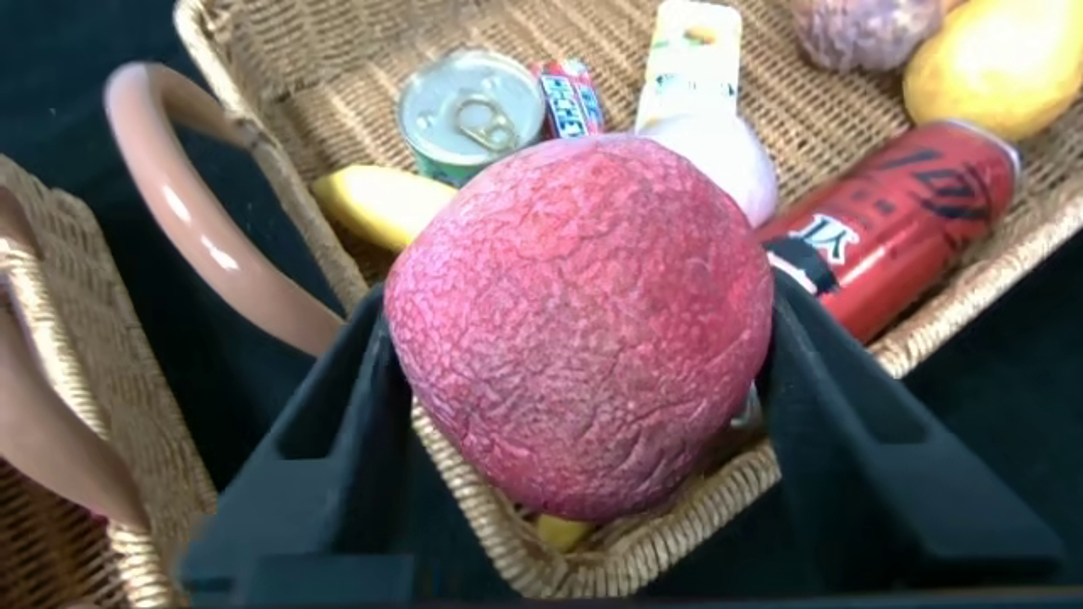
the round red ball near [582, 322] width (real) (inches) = 2.3
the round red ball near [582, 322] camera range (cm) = 8.0
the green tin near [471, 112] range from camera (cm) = 23.1
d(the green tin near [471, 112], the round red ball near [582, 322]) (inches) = 6.9
